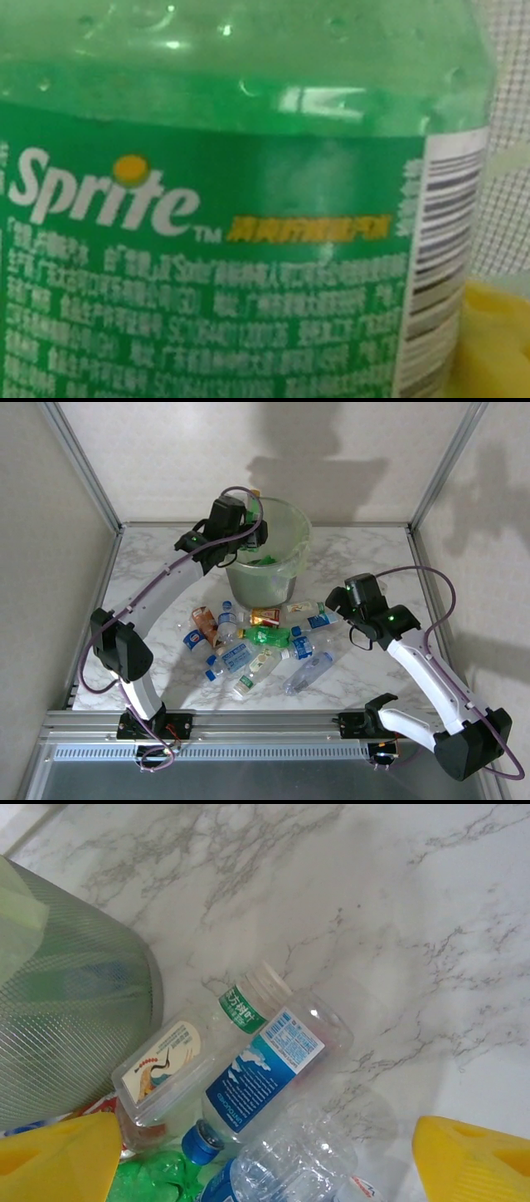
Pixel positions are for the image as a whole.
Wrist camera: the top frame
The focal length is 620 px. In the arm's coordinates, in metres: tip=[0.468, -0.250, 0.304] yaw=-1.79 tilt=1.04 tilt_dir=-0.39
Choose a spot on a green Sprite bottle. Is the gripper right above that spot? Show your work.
Green Sprite bottle: at (219, 131)
Where the gripper would land: (192, 302)
Offset right in the image ≈ -0.011 m (measured parallel to the ground, though from here the point appears right of the landing spot)
Offset up in the image ≈ 0.005 m
Image right, in the arm's axes = (cos(yaw), sin(yaw)) = (cos(-1.79), sin(-1.79)) = (-0.217, -0.976)
Image up, in the arm's axes = (-sin(yaw), cos(yaw)) = (0.976, -0.217)
Move = offset right × image right + offset up × image up = -0.011 × (-0.217, -0.976) + 0.005 × (0.976, -0.217) = (0.007, 0.010) m
New position = tip + move = (0.468, -0.250) + (0.007, 0.010) = (0.475, -0.240) m
Distance to move = √(0.007² + 0.010²) = 0.012 m
Lined up (within 0.02 m)? 0.012 < 0.02, so yes
